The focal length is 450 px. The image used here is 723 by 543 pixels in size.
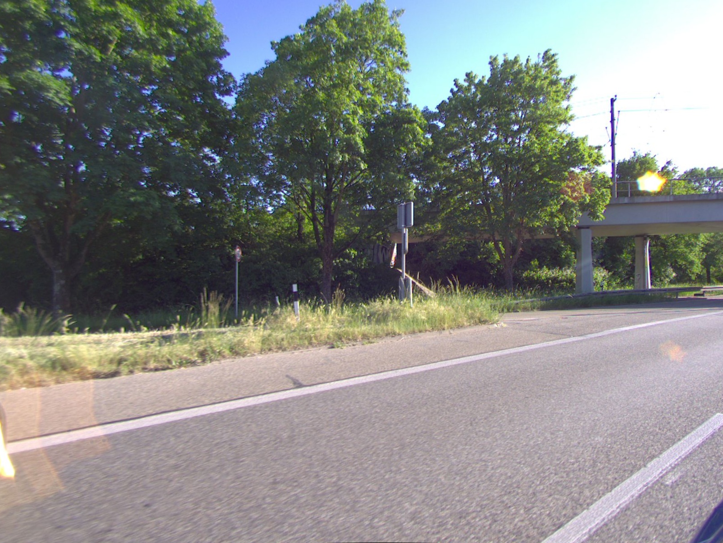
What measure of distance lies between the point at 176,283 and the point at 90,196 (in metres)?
7.81

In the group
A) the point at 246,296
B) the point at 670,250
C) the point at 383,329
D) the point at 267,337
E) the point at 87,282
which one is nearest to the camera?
the point at 267,337

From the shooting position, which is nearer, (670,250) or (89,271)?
(89,271)

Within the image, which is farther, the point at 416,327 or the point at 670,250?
the point at 670,250

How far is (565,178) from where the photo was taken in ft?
79.6

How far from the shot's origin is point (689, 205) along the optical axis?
27.5 meters

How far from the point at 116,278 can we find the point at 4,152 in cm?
901

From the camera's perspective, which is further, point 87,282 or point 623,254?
point 623,254

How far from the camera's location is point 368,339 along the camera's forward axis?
9353 millimetres

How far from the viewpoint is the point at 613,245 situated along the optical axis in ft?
166

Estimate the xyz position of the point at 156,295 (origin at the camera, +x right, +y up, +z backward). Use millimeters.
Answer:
(-10857, -1237, -24399)

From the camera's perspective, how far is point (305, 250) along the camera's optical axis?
25693 millimetres

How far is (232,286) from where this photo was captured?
23.5 m

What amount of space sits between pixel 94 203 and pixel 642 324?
745 inches

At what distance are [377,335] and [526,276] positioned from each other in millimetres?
32329

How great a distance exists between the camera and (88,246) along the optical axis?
24.6m

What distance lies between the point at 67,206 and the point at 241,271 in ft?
26.0

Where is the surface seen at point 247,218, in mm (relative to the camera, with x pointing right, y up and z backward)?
(-6476, 2939, -26065)

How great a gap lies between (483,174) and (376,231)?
7.50 meters

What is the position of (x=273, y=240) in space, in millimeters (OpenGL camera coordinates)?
(-5120, 1721, -26545)

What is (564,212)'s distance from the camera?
24614 millimetres

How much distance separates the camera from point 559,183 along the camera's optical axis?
2288 centimetres

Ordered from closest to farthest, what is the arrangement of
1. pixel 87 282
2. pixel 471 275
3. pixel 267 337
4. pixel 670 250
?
pixel 267 337 < pixel 87 282 < pixel 471 275 < pixel 670 250
